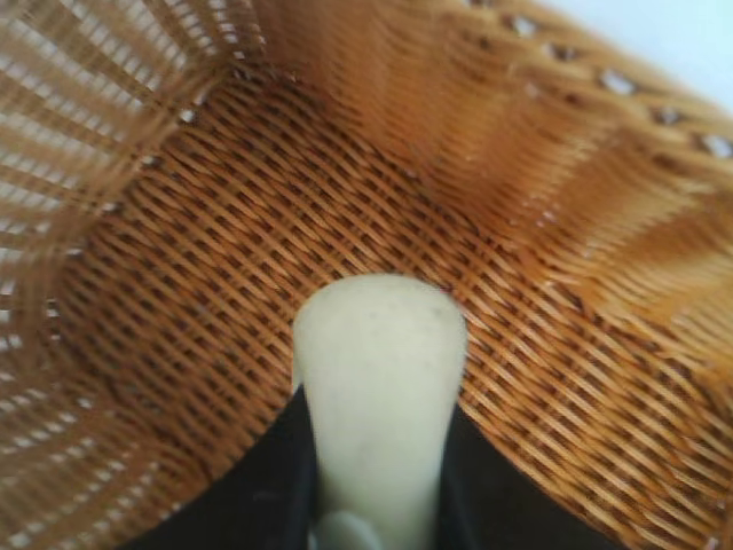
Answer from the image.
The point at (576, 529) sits seven centimetres from the camera.
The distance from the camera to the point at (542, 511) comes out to seven centimetres.
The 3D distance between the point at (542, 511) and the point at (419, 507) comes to two centimetres.
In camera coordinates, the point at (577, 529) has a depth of seven centimetres.
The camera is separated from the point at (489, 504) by seven centimetres.
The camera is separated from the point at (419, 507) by eight centimetres.
